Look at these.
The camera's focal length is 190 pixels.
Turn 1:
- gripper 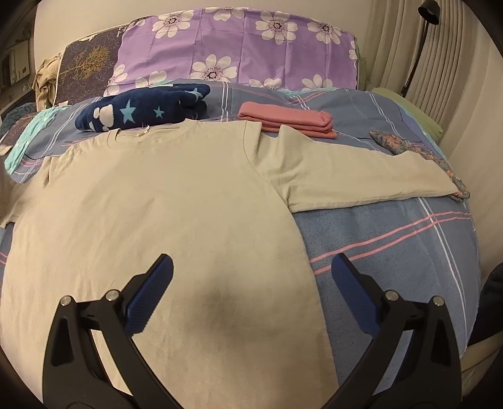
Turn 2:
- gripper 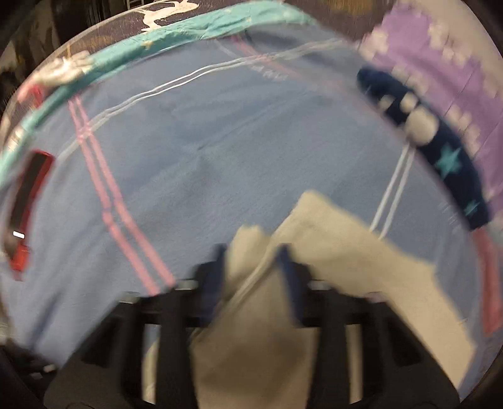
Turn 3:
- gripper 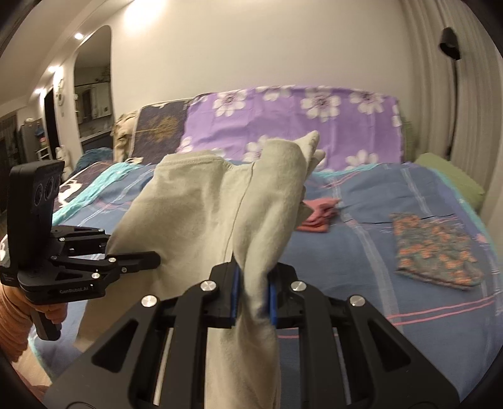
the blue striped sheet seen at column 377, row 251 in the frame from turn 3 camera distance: 31 centimeters.
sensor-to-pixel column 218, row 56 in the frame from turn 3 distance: 112 centimeters.
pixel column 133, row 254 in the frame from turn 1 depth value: 16 centimeters.
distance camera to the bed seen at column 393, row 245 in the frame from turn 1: 19 centimeters.
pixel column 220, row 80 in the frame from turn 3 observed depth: 119 centimeters.
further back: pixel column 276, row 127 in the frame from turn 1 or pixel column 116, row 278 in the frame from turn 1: Pixel column 276, row 127 in the frame from turn 1.
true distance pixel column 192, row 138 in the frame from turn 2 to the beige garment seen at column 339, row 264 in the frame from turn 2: 16 centimeters.
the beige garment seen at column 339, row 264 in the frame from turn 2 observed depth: 11 centimeters.
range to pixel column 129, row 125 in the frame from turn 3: 128 centimeters.
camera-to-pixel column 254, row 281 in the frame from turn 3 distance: 9 centimeters.
